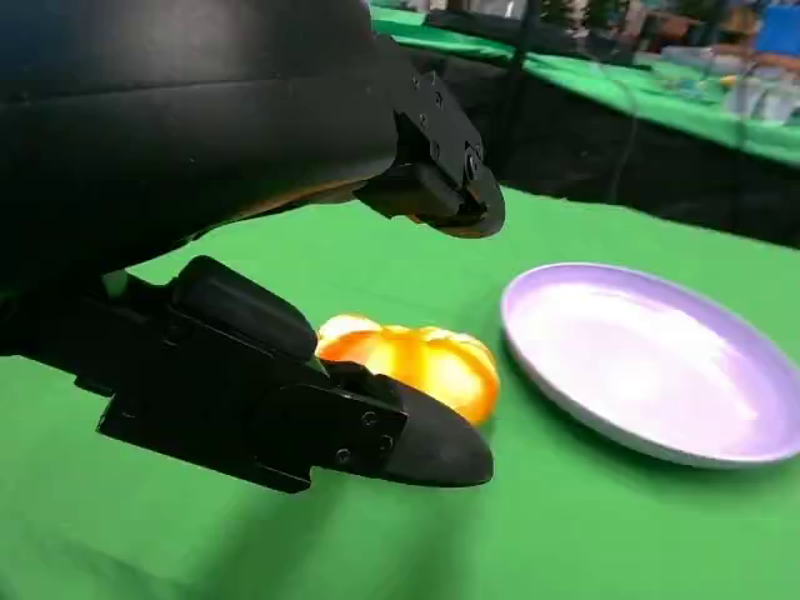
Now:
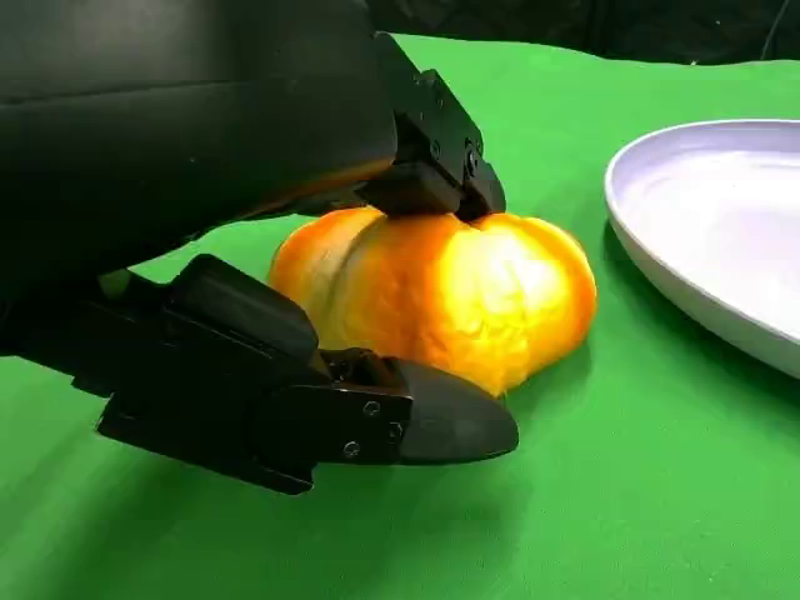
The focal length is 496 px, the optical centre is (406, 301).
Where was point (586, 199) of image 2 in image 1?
[492, 312]
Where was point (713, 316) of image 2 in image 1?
[564, 402]
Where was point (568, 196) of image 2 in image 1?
[480, 310]
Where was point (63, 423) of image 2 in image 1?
[164, 468]
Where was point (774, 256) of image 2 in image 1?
[603, 361]
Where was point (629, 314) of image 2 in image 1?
[519, 397]
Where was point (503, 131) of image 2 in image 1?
[433, 251]
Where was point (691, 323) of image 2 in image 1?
[554, 404]
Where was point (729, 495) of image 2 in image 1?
[569, 503]
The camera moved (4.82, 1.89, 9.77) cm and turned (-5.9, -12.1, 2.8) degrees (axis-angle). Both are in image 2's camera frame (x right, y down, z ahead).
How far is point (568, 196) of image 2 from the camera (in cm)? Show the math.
Same point in image 1: (480, 310)
Lens distortion: small
With the camera's turn undone = (480, 310) rotated by (5.9, 12.1, -2.8) degrees = (592, 251)
Parallax in y = 251 - 196 = 55 px
Pixels from centre = 251 - 301 = -50 px
Depth = (focal length * move down - pixels from centre * move ahead) / parallax = (496 * 1.89 - (-50) * 9.77) / 55 = (937.44 - (-488.5)) / 55 = 1425.94 / 55 = 25.9 cm
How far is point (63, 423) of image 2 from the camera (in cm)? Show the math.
Same point in image 1: (164, 468)
Lens distortion: small
With the camera's turn undone = (164, 468) rotated by (5.9, 12.1, -2.8) degrees = (294, 411)
Parallax in x = 294 - 63 = 231 px
Pixels from centre = 294 - 406 = -112 px
Depth = (focal length * move right - pixels from centre * move ahead) / parallax = (496 * 4.82 - (-112) * 9.77) / 231 = (2390.72 - (-1094.24)) / 231 = 3484.96 / 231 = 15.1 cm
